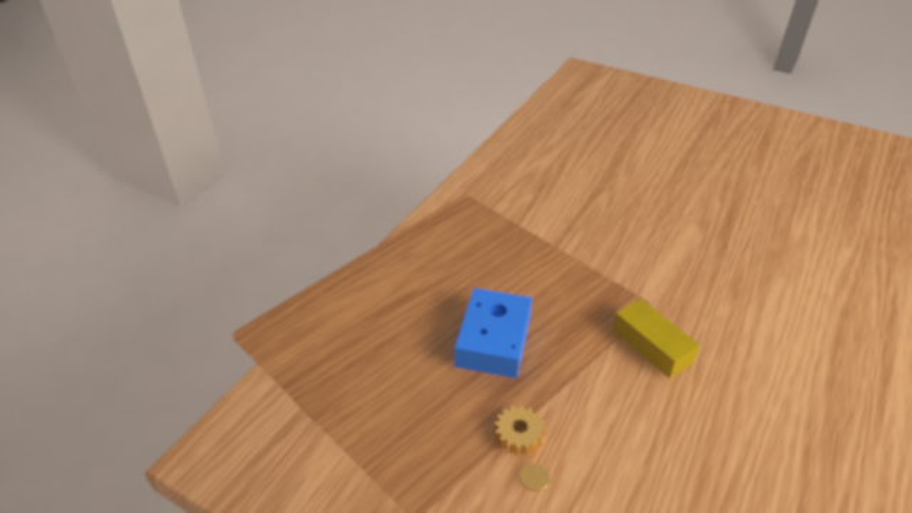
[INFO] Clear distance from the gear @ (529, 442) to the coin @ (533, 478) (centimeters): 0.8
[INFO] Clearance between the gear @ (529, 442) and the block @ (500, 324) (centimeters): 3.8
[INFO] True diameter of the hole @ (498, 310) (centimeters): 1.7
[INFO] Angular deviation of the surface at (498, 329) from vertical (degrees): 90
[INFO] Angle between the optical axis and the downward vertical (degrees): 49
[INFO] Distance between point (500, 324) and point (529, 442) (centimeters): 11.7
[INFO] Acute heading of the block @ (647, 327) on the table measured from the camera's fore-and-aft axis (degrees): 35
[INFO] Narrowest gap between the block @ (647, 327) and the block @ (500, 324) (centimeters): 8.0
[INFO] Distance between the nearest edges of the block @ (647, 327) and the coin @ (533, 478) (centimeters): 15.0
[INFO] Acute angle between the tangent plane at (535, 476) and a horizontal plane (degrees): 0
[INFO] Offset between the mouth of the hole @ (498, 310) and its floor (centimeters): 1.0
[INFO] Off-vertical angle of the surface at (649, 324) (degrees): 90
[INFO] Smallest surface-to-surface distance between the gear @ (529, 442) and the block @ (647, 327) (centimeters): 12.6
